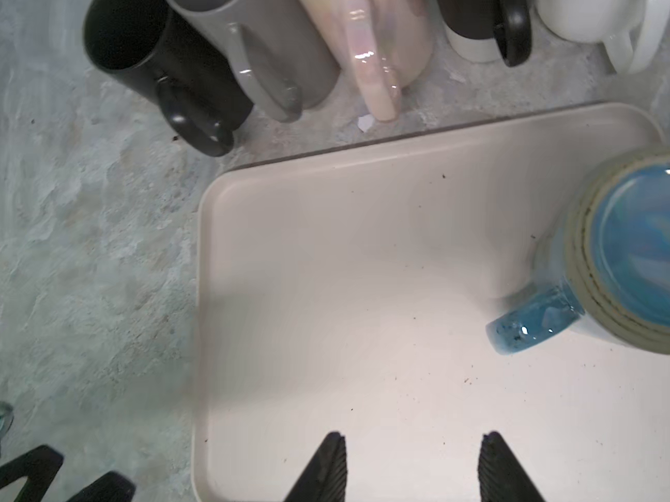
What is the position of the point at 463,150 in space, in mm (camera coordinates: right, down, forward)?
(107, -78, 273)

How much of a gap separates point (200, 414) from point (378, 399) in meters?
0.158

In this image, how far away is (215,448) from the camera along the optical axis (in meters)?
0.317

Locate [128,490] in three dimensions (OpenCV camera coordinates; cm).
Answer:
(-9.0, 10.1, 18.0)

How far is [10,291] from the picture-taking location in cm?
43.8

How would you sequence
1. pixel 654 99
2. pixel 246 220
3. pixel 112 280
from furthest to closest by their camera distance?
1. pixel 112 280
2. pixel 246 220
3. pixel 654 99

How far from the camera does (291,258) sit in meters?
0.317

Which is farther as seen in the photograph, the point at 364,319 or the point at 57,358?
the point at 57,358

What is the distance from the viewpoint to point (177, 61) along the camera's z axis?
29.6cm

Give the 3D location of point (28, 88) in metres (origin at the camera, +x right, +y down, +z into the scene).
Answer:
(-0.341, -0.173, 0.482)

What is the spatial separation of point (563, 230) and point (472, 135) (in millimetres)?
150

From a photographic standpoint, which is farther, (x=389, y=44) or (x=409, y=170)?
(x=409, y=170)

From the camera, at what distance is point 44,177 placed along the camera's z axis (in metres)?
0.448

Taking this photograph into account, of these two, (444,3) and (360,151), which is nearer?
(444,3)

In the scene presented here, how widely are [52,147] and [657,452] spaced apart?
616 millimetres

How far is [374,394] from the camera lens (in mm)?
272

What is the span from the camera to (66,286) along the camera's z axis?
1.347ft

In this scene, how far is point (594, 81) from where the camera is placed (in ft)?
0.794

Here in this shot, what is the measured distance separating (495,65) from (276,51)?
0.176 meters

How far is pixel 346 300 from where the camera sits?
292mm

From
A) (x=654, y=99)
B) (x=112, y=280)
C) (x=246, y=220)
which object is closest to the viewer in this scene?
(x=654, y=99)

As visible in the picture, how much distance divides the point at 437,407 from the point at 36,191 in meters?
0.466

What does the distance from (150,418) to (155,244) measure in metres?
0.148
